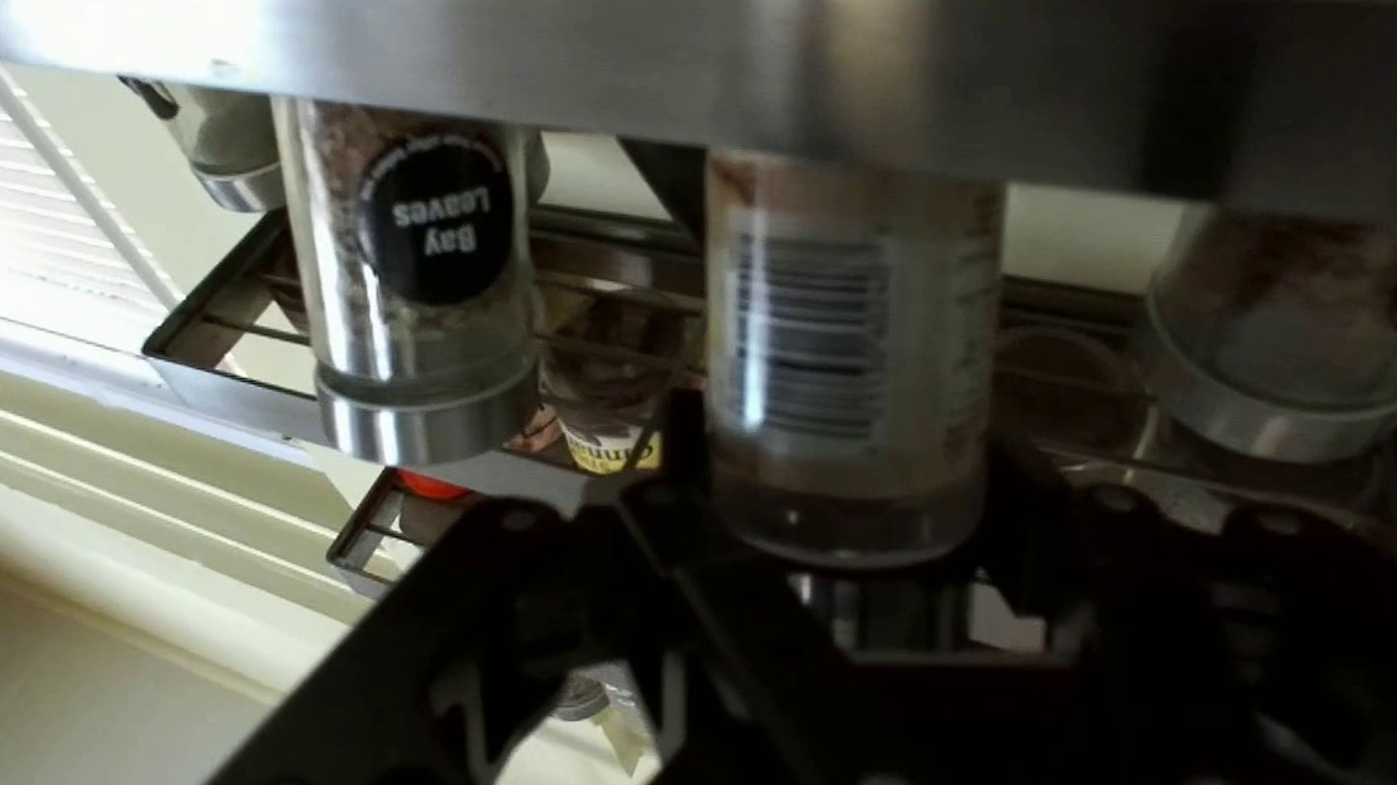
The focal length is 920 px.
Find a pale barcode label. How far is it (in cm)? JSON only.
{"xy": [856, 337], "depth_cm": 11.8}
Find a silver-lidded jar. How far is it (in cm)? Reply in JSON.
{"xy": [1289, 324], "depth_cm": 14.2}
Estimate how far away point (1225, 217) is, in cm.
14.1
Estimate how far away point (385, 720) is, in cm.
8.5
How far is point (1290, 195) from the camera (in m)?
0.095
